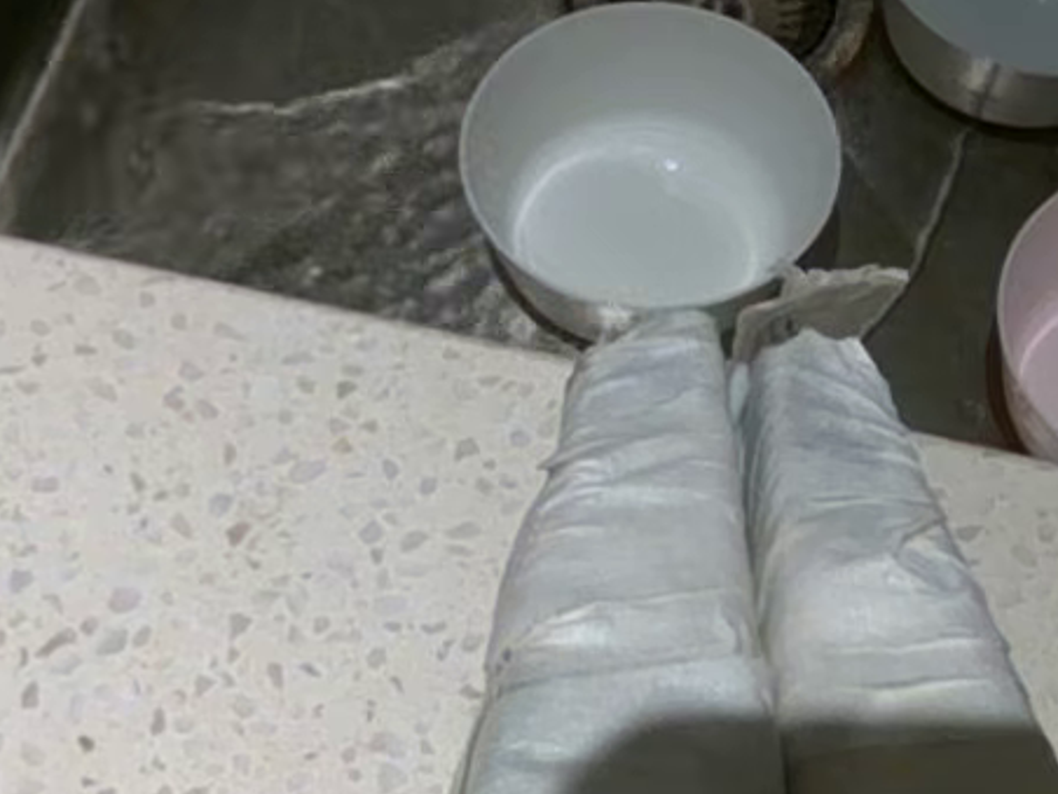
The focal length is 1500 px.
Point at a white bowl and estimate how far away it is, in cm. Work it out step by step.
Position in the image: (649, 162)
Edges: (467, 201), (834, 116)
Apparent size = sqrt((834 - 467)**2 + (201 - 116)**2) = 377 px
Physical size ~ 12.8 cm
Distance from the camera = focal length * physical size / apparent size = 1500 * 12.8 / 377 = 50.9 cm
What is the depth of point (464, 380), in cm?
23.7
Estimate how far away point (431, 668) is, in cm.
22.2
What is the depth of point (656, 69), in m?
0.53
